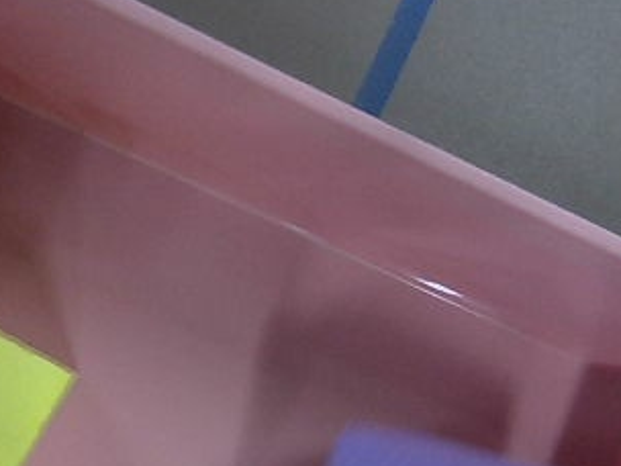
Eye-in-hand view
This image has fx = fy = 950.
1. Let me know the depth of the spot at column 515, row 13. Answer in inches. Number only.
13.0
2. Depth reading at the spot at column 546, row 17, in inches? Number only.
13.1
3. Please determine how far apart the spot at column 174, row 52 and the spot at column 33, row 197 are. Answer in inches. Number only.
4.0
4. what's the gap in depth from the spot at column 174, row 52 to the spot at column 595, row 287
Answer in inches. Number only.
1.6
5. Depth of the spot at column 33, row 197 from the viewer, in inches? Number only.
11.3
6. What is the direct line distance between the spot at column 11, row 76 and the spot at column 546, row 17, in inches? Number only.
7.0
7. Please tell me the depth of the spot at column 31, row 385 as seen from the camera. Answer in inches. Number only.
8.8
